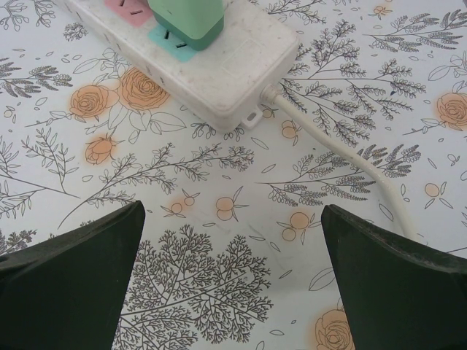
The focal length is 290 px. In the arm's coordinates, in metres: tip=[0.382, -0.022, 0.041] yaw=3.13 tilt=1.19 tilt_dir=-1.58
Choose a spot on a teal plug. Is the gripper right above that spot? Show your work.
Teal plug: pixel (195, 21)
Spot straight below the gripper: (233, 220)
Offset right in the image ≈ -0.019 m
Offset up in the image ≈ 0.099 m
Image right, in the arm's axes = (cos(yaw), sin(yaw)) = (cos(3.13), sin(3.13)) = (-1.000, 0.012)
Image up, in the arm's axes = (-sin(yaw), cos(yaw)) = (-0.012, -1.000)
Move = offset right · image right + offset up · image up = -0.019 · (-1.000, 0.012) + 0.099 · (-0.012, -1.000) = (0.018, -0.099) m
New position = tip + move = (0.382, -0.022) + (0.018, -0.099) = (0.400, -0.121) m
Length of the move = √(0.018² + (-0.099)²) = 0.101 m
Lined up (within 0.02 m)? 0.101 ≥ 0.02, so no
